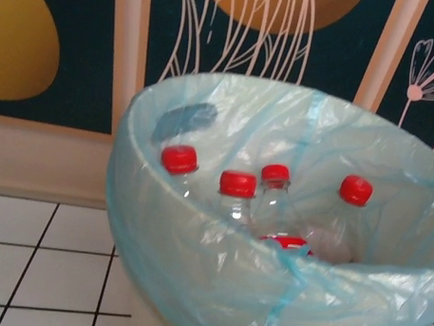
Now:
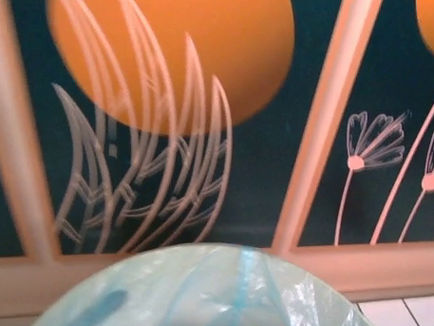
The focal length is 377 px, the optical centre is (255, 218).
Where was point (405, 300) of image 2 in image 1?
out of view
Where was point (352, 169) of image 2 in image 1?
[410, 100]
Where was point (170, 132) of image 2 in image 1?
[261, 28]
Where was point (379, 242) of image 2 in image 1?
hidden
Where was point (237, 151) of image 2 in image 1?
[313, 60]
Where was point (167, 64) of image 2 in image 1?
out of view
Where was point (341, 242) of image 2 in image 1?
hidden
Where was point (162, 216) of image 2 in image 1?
hidden
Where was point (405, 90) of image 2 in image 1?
out of view
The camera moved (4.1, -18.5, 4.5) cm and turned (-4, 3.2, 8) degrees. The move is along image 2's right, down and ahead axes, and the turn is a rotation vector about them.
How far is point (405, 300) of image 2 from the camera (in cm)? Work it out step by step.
In image 1: out of view, so can't triangulate
Depth by eye ≈ 72.2 cm
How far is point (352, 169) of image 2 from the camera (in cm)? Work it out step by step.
In image 1: (410, 100)
Lens distortion: small
Corrected for the turn = (410, 100) rotated by (4, -3.2, -8) degrees = (370, 54)
Shift in y = 54 − 169 = -115 px
Pixels from centre = 54 − 218 = -164 px
Depth = (focal length × move down − pixels from centre × move ahead) / shift = (377 × (-18.5) − (-164) × 4.5) / (-115) = (-6974.5 − (-738)) / (-115) = -6236.5 / (-115) = 54.2 cm
